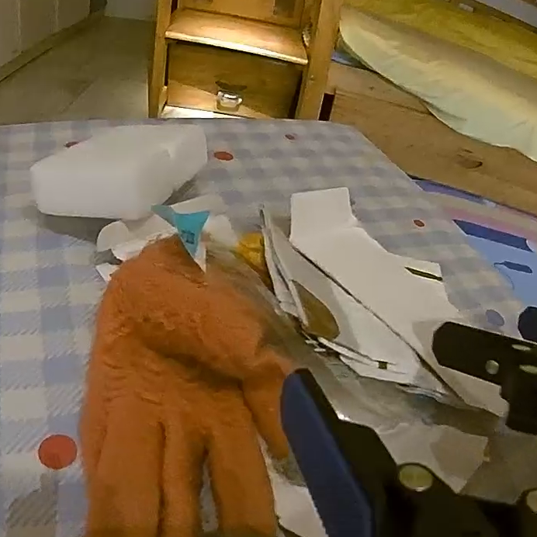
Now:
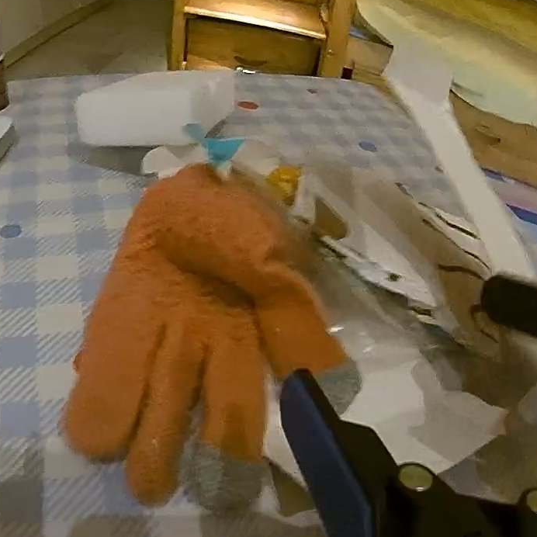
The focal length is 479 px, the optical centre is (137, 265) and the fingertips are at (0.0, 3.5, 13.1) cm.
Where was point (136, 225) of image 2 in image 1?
[108, 314]
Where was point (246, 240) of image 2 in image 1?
[232, 336]
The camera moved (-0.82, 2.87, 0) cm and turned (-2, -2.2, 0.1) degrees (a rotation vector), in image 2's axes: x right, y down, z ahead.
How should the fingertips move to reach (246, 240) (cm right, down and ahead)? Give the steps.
In image 1: (232, 336)
Lens distortion: small
Corrected for the turn = (232, 336) rotated by (2, 2.2, -0.1) degrees = (251, 319)
Parallax in y = 319 - 240 = 79 px
Pixels from centre = 319 - 265 = 54 px
Depth = (focal length · move down - pixels from centre · move ahead) / parallax = (479 · 2.87 - 54 · 0) / 79 = (1374.73 - 0) / 79 = 1374.73 / 79 = 17.4 cm
Right of the camera = (x - centre x) · depth / focal length = (246 - 137) · 17.4 / 479 = 4.0 cm
Down from the camera = (y - centre y) · depth / focal length = (240 - 265) · 17.4 / 479 = -0.9 cm
From the fingertips = (right, down, depth) - fingertips = (4.0, -0.9, 17.4) - (0.0, 3.5, 13.1) = (4.0, -4.4, 4.3) cm
Between the fingers? no
